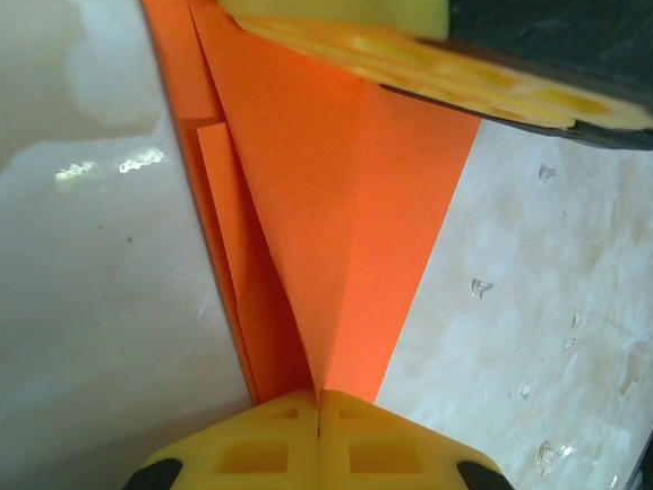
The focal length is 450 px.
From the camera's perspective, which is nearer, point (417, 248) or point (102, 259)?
point (102, 259)

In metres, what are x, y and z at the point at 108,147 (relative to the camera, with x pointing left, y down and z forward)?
(0.032, -0.014, 0.065)

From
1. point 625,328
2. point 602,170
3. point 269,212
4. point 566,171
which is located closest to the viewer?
point 269,212

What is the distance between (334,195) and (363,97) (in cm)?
2.2

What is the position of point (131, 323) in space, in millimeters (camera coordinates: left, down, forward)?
(31, 12, 69)

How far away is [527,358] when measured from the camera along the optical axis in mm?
163

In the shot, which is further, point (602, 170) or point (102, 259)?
point (602, 170)

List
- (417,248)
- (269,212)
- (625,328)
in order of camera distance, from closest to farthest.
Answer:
1. (269,212)
2. (417,248)
3. (625,328)

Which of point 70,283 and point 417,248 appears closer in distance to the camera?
point 70,283

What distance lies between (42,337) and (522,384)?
0.155m

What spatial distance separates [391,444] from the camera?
7.1 cm

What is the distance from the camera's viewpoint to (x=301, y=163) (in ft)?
0.283

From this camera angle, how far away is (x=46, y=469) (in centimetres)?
6.3

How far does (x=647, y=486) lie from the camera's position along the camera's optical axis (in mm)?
294

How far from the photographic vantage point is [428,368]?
123 millimetres

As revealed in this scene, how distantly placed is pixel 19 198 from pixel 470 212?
10.9 centimetres

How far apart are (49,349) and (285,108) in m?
0.056

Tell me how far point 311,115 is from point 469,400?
0.102 metres

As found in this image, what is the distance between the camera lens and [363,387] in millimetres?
106

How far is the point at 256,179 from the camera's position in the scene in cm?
8.1

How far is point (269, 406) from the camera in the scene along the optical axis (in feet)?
0.268

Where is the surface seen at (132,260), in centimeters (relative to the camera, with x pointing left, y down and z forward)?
(3.0, 0.2, 6.9)

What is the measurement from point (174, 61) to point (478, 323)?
11.2 cm
